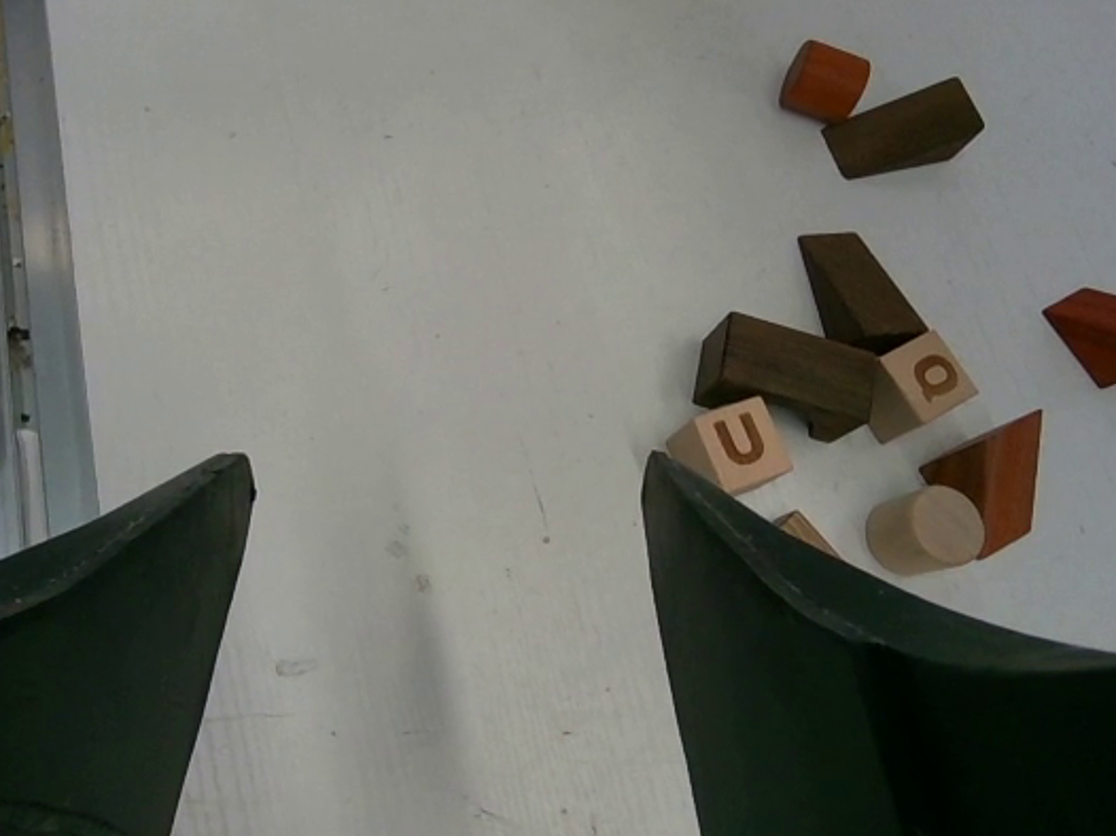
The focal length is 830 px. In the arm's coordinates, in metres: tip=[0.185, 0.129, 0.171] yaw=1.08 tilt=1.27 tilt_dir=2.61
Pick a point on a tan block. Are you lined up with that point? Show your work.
Tan block: at (730, 446)
Spot straight below the gripper: (397, 596)
Offset right in the image ≈ 0.115 m
Offset up in the image ≈ 0.051 m
Image right, in the arm's axes = (cos(yaw), sin(yaw)) = (cos(1.08), sin(1.08)) = (0.471, 0.882)
Image up, in the arm's axes = (-sin(yaw), cos(yaw)) = (-0.882, 0.471)
Move = offset right × image right + offset up × image up = 0.115 × (0.471, 0.882) + 0.051 × (-0.882, 0.471) = (0.009, 0.125) m
Goal = tip + move = (0.185, 0.129) + (0.009, 0.125) = (0.194, 0.254) m
Length of the move = √(0.009² + 0.125²) = 0.125 m
Lined up (within 0.02 m)? 0.125 ≥ 0.02, so no
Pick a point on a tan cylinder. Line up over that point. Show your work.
Tan cylinder: at (926, 531)
Spot straight below the gripper: (397, 596)
Offset right in the image ≈ 0.186 m
Offset up in the image ≈ 0.023 m
Image right, in the arm's axes = (cos(yaw), sin(yaw)) = (cos(1.08), sin(1.08)) = (0.471, 0.882)
Image up, in the arm's axes = (-sin(yaw), cos(yaw)) = (-0.882, 0.471)
Move = offset right × image right + offset up × image up = 0.186 × (0.471, 0.882) + 0.023 × (-0.882, 0.471) = (0.067, 0.175) m
Goal = tip + move = (0.185, 0.129) + (0.067, 0.175) = (0.252, 0.304) m
Length of the move = √(0.067² + 0.175²) = 0.187 m
Lined up before moving (within 0.02 m)? 0.187 ≥ 0.02, so no
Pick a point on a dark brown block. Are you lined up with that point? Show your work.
Dark brown block: at (926, 128)
Spot straight below the gripper: (397, 596)
Offset right in the image ≈ 0.230 m
Offset up in the image ≈ 0.211 m
Image right, in the arm's axes = (cos(yaw), sin(yaw)) = (cos(1.08), sin(1.08)) = (0.471, 0.882)
Image up, in the arm's axes = (-sin(yaw), cos(yaw)) = (-0.882, 0.471)
Move = offset right × image right + offset up × image up = 0.230 × (0.471, 0.882) + 0.211 × (-0.882, 0.471) = (-0.078, 0.302) m
Goal = tip + move = (0.185, 0.129) + (-0.078, 0.302) = (0.107, 0.431) m
Length of the move = √((-0.078)² + 0.302²) = 0.312 m
Lined up (within 0.02 m)? 0.312 ≥ 0.02, so no
